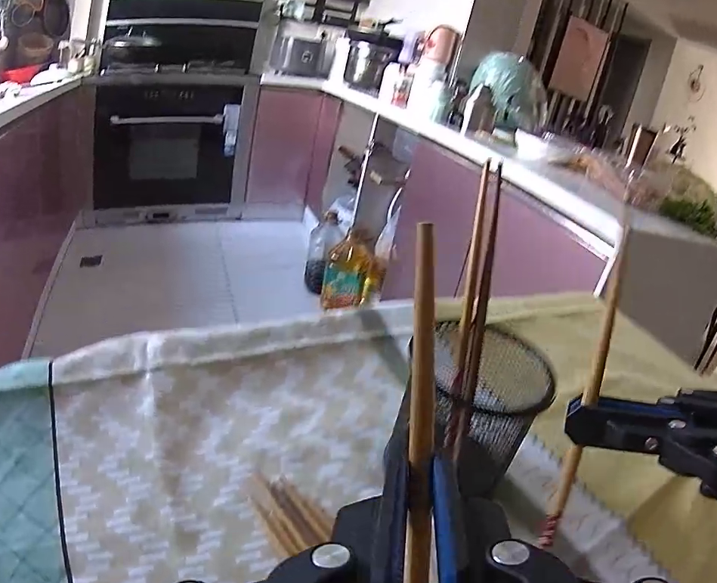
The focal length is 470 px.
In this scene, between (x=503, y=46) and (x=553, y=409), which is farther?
(x=503, y=46)

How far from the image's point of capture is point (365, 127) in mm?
1859

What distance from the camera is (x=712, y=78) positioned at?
3.508 meters

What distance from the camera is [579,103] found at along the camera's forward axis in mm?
3437

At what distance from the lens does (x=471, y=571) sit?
7.1 centimetres

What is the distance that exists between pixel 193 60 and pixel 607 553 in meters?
2.656

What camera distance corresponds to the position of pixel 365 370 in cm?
37.8

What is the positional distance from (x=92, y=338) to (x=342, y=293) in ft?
3.127

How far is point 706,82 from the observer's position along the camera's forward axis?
352.3cm

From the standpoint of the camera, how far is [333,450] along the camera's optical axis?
0.992 feet

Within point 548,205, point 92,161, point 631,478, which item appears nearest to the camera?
point 631,478

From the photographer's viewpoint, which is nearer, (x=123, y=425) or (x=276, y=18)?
(x=123, y=425)

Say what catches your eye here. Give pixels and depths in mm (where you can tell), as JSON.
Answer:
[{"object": "patterned green-and-white cloth", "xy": [112, 460], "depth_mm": 253}, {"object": "upright bamboo chopstick", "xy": [423, 339]}]

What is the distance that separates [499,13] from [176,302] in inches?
68.14

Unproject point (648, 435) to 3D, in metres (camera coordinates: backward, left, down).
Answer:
(-0.155, -0.117, 0.056)

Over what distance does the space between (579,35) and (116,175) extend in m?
3.454

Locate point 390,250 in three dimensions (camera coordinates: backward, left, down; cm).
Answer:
(-164.7, -11.3, -14.5)

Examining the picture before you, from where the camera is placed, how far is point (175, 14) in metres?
2.079
